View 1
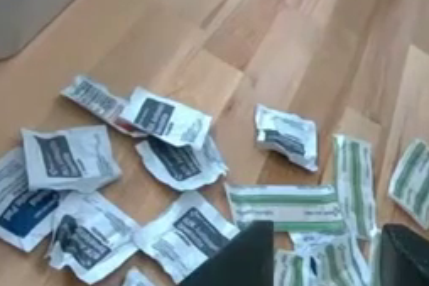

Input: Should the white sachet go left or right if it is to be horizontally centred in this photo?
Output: right
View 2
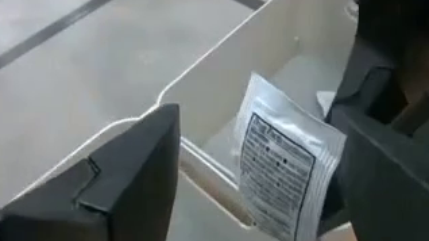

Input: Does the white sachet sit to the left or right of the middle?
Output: right
